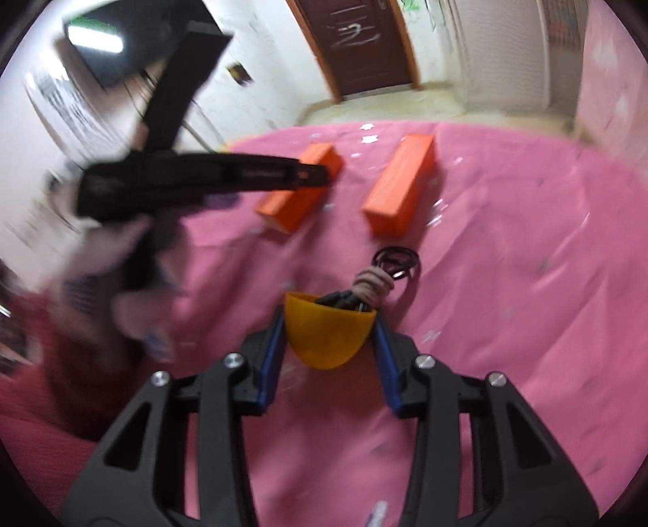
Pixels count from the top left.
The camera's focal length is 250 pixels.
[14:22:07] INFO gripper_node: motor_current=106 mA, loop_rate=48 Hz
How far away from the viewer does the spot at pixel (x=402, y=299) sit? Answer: ~13.6 cm
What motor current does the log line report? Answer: The log line reports a motor current of 106 mA.
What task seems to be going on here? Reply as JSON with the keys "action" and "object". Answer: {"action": "gripping or moving with gripper jaws", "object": "small yellow cup holding a bundled dark cord"}
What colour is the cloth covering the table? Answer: Bright pink
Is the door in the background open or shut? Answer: Shut
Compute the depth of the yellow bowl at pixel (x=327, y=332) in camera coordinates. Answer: ~9.8 cm
